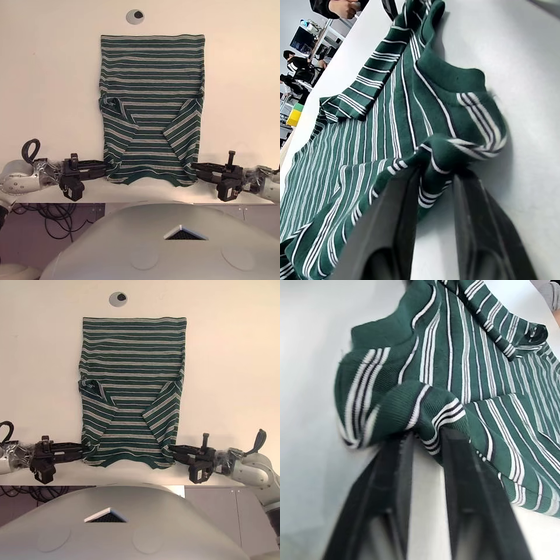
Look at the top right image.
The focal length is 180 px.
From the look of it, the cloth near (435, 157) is 8.3 centimetres from the camera.
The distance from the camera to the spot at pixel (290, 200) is 34.0 centimetres.
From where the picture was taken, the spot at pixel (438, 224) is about 10.6 centimetres away.
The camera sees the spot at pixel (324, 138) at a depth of 35.2 centimetres.
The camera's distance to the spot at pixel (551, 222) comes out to 7.1 centimetres.
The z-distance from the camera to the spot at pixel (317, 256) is 15.4 centimetres.
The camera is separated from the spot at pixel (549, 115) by 8.7 centimetres.
